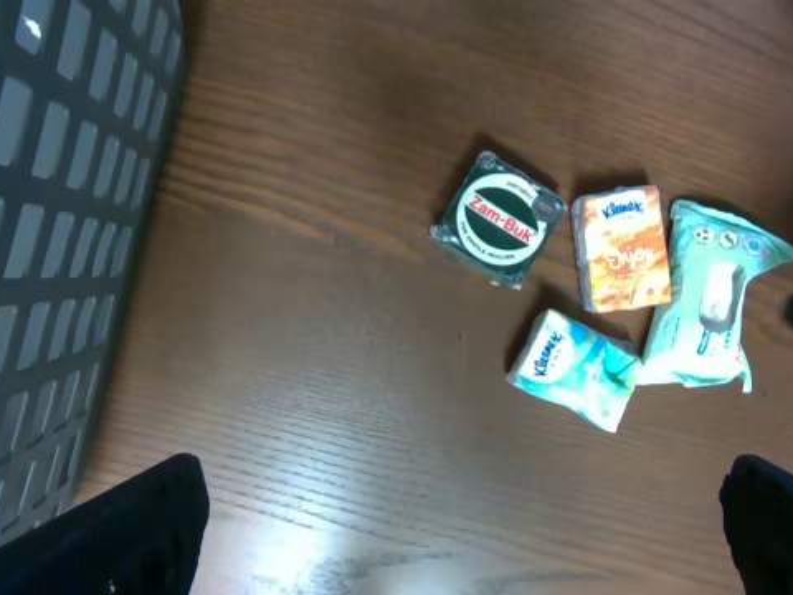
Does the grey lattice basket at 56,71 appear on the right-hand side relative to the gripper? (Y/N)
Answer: N.
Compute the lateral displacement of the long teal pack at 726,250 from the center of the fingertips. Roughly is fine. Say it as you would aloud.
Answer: Right by seventeen centimetres.
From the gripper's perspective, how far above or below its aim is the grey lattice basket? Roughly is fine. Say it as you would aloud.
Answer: Up by six centimetres.
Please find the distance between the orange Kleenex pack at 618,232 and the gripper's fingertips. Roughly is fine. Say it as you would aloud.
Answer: Twenty-six centimetres.
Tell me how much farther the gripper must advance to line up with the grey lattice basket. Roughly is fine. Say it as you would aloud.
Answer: Twelve centimetres.
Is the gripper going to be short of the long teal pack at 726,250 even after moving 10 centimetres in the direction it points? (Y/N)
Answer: Y.
